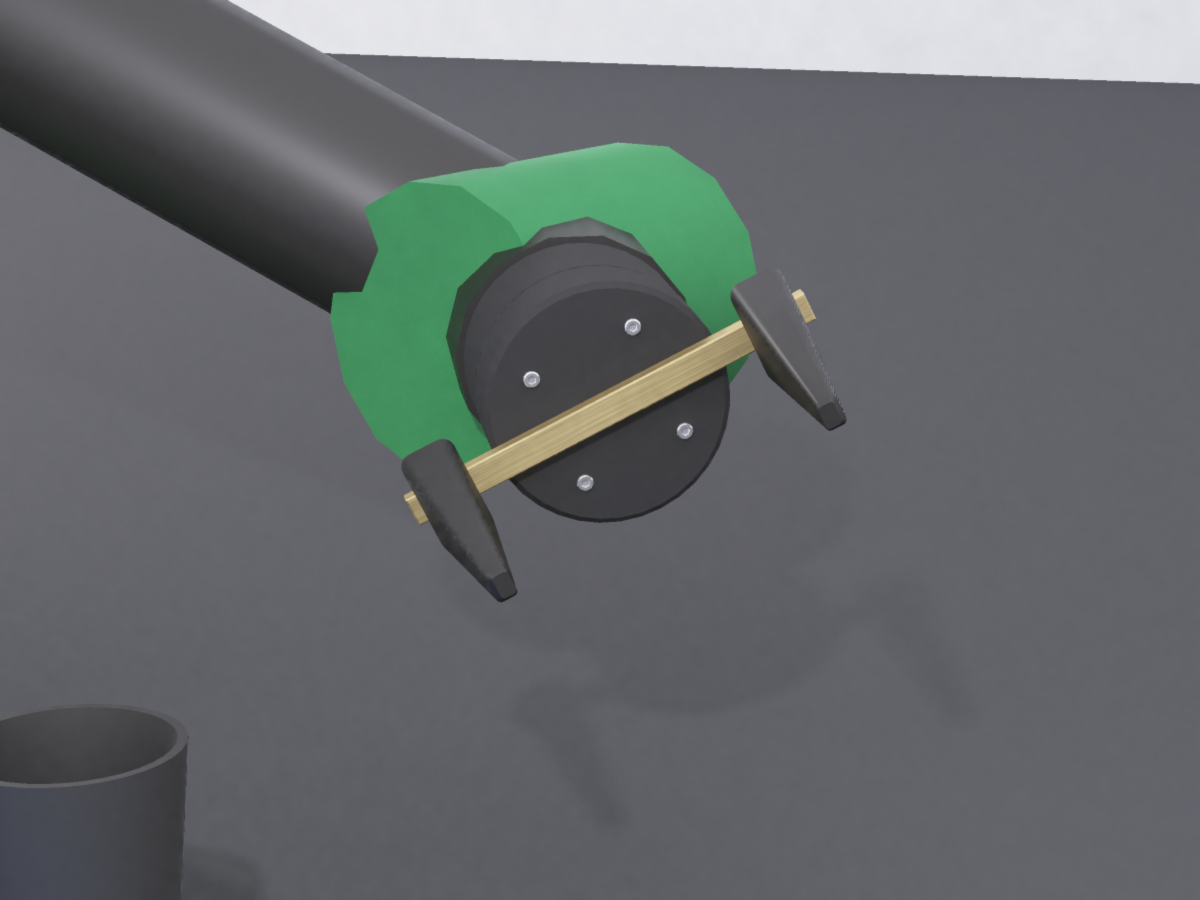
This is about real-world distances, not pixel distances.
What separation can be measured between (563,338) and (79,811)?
0.650ft

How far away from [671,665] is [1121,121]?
183.5cm

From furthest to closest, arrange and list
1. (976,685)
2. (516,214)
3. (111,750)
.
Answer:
(976,685)
(516,214)
(111,750)

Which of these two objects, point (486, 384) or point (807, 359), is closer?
point (807, 359)

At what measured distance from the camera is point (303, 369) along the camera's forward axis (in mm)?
1745

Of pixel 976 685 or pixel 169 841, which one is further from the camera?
pixel 976 685

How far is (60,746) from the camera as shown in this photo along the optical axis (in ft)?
2.614

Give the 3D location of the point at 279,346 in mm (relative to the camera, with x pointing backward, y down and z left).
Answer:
(-1816, -69, 215)

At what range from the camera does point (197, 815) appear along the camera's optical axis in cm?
100.1

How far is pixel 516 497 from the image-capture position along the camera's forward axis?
4.691 feet

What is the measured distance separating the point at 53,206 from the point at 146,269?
1.159ft

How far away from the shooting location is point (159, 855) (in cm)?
75.8

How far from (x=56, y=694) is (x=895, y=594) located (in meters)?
0.384

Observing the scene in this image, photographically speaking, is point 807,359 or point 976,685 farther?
point 976,685

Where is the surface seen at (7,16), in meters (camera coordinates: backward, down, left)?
(-0.928, -0.149, 0.203)

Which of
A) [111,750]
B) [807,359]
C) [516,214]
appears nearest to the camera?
[807,359]

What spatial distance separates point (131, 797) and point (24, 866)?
3.5 centimetres

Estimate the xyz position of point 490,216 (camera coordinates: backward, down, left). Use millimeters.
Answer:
(-877, -76, 35)

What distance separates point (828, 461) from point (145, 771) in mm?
793

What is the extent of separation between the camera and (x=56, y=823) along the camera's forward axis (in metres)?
0.737

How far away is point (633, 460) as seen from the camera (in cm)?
82.0

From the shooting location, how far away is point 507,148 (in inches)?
107.94

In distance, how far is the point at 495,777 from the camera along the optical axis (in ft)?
3.392
